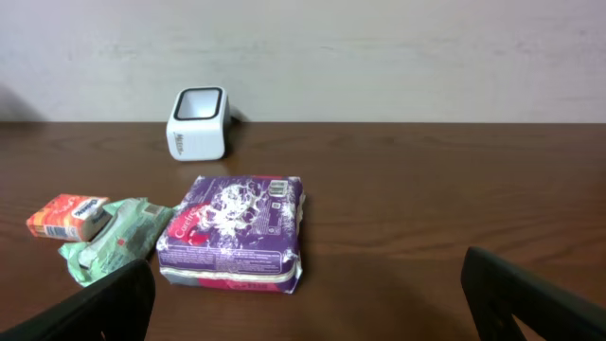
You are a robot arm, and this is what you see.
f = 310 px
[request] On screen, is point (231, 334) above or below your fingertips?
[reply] below
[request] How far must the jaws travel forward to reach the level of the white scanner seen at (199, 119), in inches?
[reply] about 15.0 in
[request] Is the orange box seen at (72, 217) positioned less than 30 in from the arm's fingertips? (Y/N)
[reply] Y
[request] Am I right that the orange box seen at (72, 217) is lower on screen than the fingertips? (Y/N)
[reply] N
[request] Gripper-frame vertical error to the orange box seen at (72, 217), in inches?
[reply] down: 4.5 in
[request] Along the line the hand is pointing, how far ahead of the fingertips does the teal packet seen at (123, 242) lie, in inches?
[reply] about 6.4 in
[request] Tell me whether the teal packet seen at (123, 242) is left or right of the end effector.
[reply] left
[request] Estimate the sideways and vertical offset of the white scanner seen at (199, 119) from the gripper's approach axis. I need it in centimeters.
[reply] left: 15.6 cm and down: 5.4 cm
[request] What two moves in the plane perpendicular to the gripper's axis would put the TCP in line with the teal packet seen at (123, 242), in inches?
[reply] left: 6.7 in and down: 4.5 in
